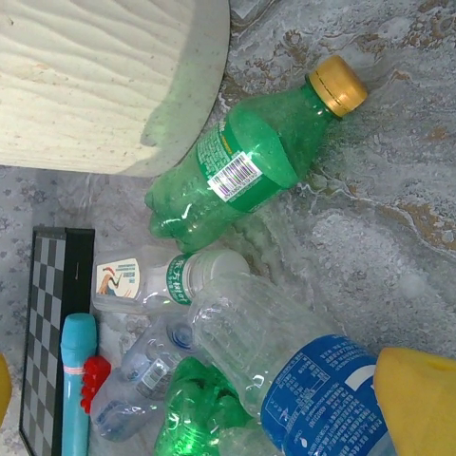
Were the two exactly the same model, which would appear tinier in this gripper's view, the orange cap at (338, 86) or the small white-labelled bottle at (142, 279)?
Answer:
the small white-labelled bottle
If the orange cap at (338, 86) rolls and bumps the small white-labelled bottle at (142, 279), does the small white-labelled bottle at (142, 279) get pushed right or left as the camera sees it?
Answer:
left
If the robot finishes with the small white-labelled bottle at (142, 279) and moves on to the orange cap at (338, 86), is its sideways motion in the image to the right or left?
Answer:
right
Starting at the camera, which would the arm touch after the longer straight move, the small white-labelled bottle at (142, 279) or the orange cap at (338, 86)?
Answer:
the small white-labelled bottle
